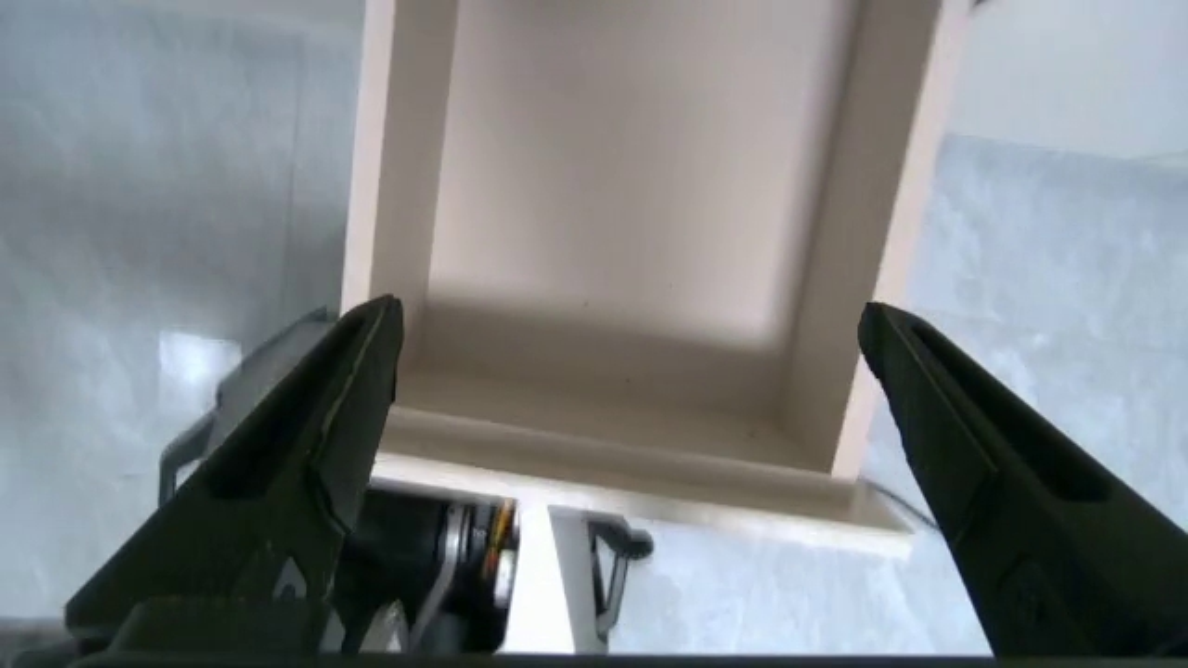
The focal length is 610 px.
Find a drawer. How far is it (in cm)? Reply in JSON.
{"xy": [641, 177], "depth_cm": 51.7}
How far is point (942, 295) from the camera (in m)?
0.909
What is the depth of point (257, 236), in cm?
91.0
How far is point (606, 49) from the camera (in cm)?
50.3
